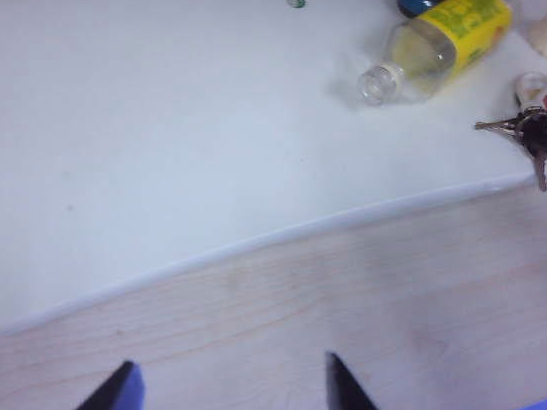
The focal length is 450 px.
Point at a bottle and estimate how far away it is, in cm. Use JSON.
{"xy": [433, 45], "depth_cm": 36.3}
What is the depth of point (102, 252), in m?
0.292
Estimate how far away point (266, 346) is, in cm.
32.7
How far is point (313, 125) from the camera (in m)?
0.372
